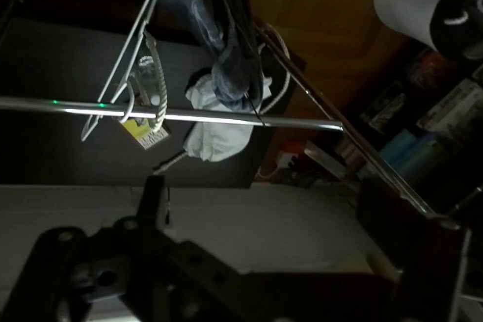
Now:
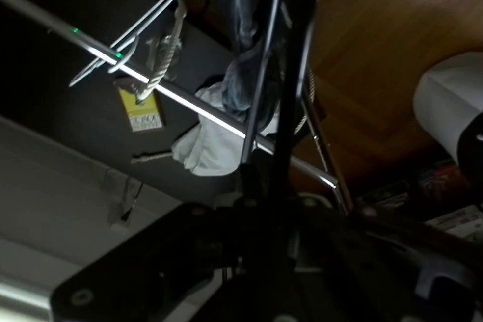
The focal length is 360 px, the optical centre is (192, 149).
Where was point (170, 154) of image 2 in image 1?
[185, 154]
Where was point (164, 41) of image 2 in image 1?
[141, 65]
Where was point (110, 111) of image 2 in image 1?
[117, 140]
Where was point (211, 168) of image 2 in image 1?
[226, 150]
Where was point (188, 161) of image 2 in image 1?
[204, 153]
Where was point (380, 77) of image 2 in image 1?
[337, 1]
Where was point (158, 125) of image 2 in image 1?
[165, 134]
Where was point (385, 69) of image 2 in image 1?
out of view
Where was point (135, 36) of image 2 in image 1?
[124, 82]
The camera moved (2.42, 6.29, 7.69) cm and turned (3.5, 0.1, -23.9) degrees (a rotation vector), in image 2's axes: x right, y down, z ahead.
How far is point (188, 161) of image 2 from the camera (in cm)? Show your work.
Match in image 1: (204, 153)
Lens distortion: small
Corrected for the turn = (204, 153) rotated by (-3.5, -0.1, 23.9) degrees = (196, 179)
Shift in y = 179 − 161 = 18 px
Pixels from centre = 179 − 149 = 30 px
Depth = (focal length × move down − pixels from centre × move ahead) ÷ shift = (360 × 6.29 − 30 × 7.69) ÷ 18 = (2264.4 − 230.7) ÷ 18 = 2033.7 ÷ 18 = 113.0 cm
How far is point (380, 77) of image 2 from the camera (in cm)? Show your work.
Match in image 1: (337, 1)
Lens distortion: small
Corrected for the turn = (337, 1) rotated by (-3.5, -0.1, 23.9) degrees = (376, 95)
Shift in y = 95 − 77 = 18 px
Pixels from centre = 95 − 149 = -54 px
Depth = (focal length × move down − pixels from centre × move ahead) ÷ shift = (360 × 6.29 − (-54) × 7.69) ÷ 18 = (2264.4 − (-415.26)) ÷ 18 = 2679.66 ÷ 18 = 148.9 cm
